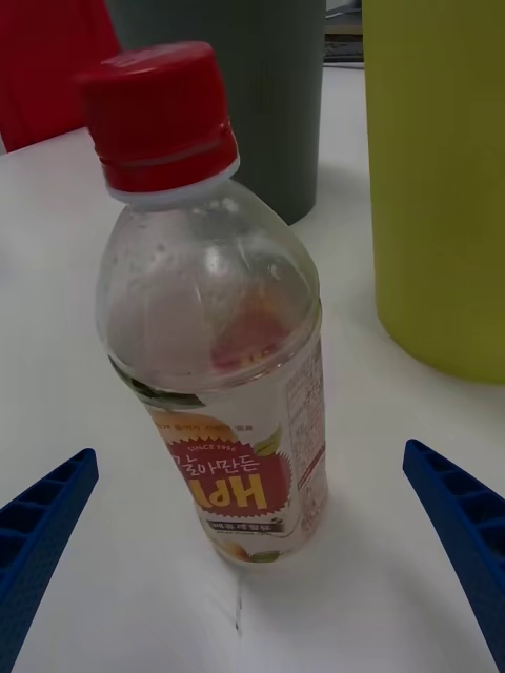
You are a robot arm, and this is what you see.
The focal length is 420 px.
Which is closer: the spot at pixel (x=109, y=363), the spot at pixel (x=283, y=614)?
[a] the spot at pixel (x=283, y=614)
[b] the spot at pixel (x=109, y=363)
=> a
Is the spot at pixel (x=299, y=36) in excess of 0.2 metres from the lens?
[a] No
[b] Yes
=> b
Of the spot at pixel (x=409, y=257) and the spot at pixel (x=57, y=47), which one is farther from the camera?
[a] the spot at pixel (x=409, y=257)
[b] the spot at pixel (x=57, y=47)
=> b
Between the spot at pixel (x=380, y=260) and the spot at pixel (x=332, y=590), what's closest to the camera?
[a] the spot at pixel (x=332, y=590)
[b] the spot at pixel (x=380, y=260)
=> a
